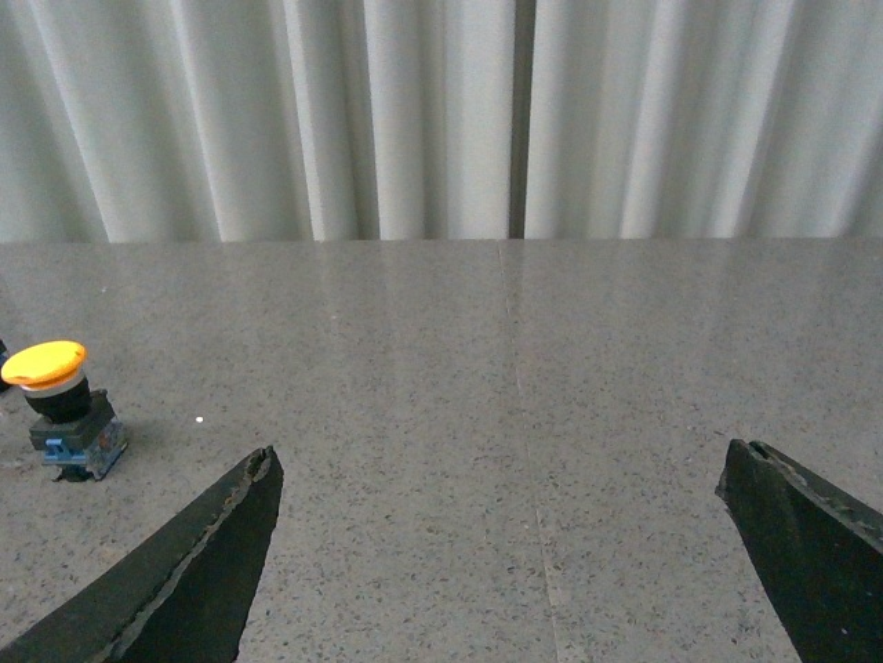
the yellow button near (42, 366) approach depth from fingertips (centimeters) = 16.7
the yellow button near (42, 366) lateral position vs fingertips (centimeters) = left by 22.1
